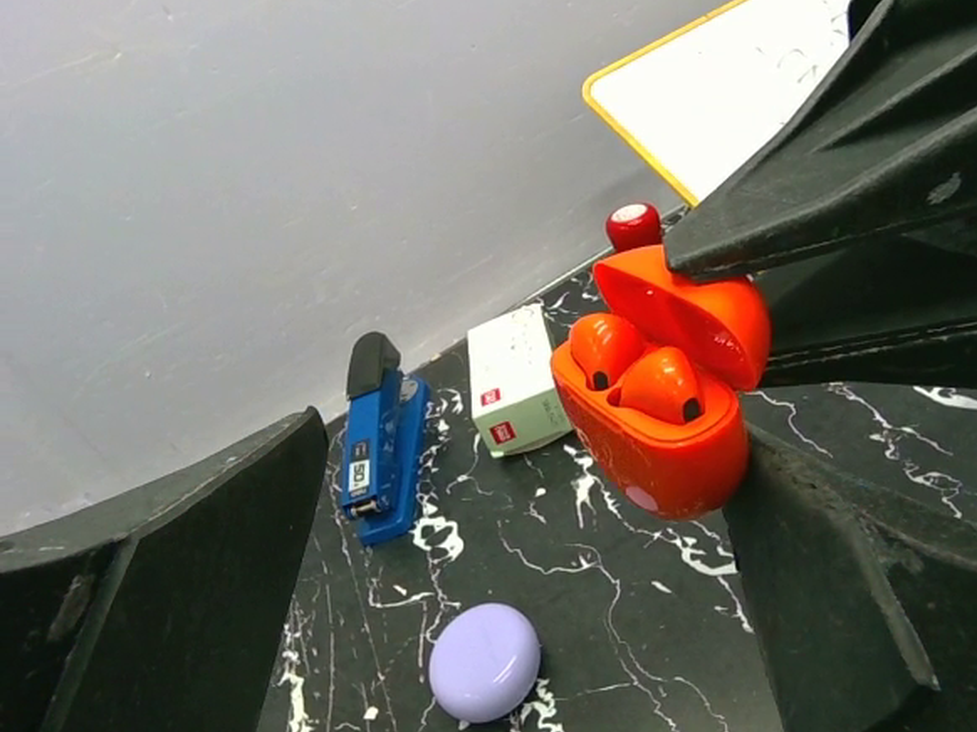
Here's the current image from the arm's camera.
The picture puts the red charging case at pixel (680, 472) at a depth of 4.6 in.
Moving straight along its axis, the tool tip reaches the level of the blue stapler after 6.7 in.
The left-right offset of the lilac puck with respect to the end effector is 0.5 in to the left.
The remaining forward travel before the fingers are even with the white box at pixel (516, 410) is 5.4 in.
